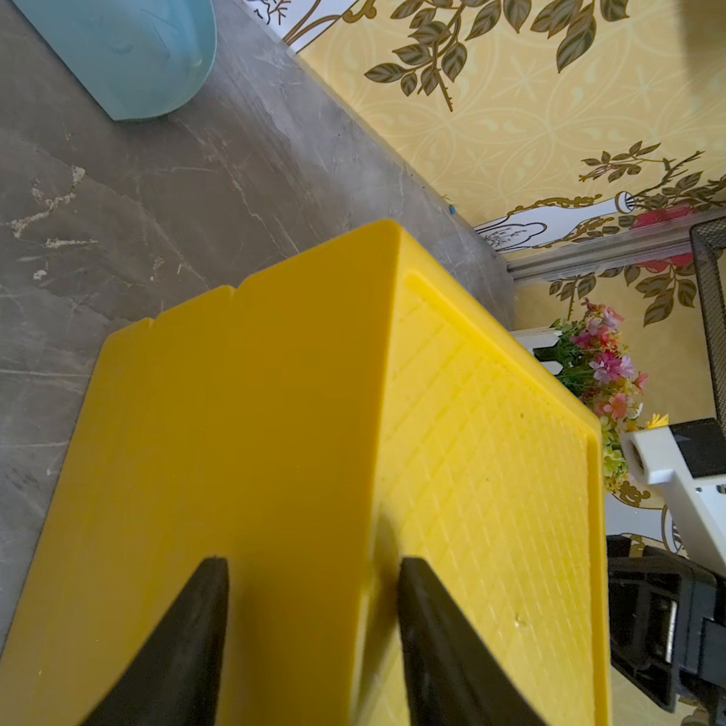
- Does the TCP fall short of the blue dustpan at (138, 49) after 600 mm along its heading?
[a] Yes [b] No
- b
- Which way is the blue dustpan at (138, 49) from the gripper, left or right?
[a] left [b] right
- a
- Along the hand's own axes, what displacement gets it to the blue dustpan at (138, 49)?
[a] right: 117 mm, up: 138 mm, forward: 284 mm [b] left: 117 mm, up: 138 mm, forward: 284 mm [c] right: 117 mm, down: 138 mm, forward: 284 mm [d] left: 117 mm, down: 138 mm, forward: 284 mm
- b
